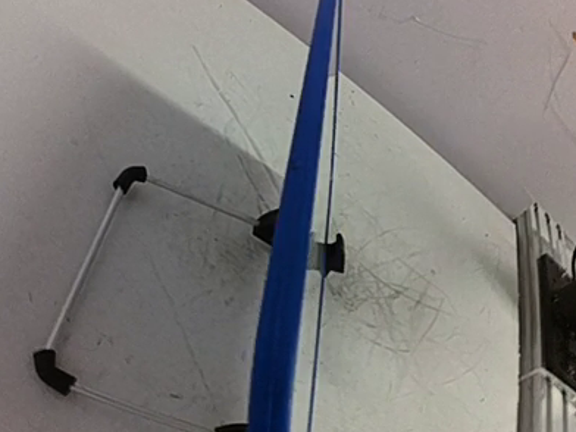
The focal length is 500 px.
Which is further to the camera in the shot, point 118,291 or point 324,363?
point 324,363

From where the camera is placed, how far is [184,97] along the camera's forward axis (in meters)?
0.417

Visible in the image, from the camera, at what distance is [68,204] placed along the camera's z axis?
0.290 meters

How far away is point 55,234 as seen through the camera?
0.896ft

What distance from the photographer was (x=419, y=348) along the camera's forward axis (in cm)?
38.6

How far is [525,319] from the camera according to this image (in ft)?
1.688

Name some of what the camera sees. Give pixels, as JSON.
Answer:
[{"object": "wire stand", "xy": [80, 282]}, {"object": "board", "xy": [300, 244]}]

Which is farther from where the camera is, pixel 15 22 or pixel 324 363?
pixel 15 22

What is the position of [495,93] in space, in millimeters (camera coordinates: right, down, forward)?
(267, -159, 594)

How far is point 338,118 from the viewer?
54.4 cm

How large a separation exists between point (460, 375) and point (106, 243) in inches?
11.83

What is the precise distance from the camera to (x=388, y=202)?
0.495m

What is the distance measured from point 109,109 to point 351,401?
276 millimetres

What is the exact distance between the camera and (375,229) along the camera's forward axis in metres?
0.452

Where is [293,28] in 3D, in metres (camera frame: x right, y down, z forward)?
(0.006, -0.244, 0.622)

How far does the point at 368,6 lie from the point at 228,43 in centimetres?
20.2

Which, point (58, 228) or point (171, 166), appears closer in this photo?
point (58, 228)

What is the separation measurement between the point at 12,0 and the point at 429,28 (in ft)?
1.564
